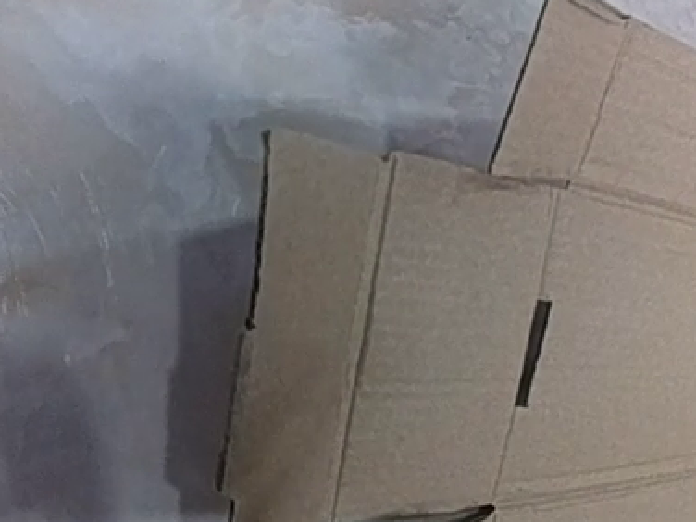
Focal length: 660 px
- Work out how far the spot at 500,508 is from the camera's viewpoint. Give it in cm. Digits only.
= 16.8
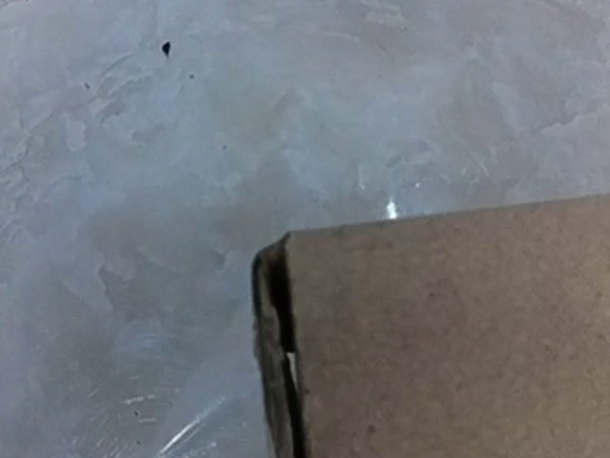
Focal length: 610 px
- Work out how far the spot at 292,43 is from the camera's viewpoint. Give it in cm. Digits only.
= 22.5
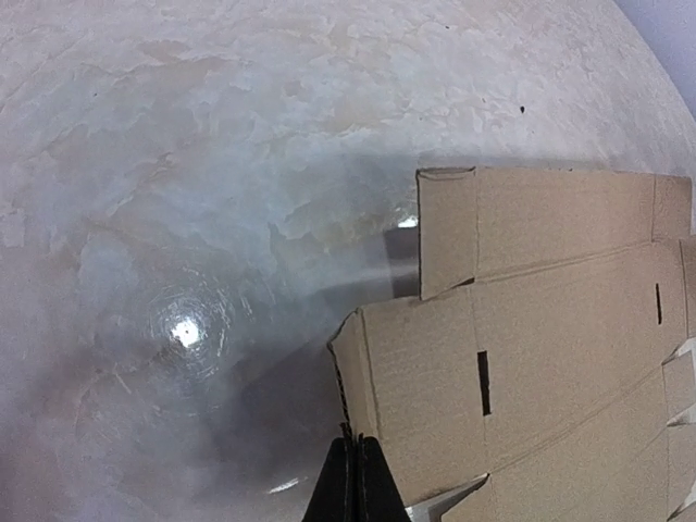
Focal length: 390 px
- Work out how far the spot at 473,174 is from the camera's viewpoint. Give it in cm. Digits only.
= 13.8
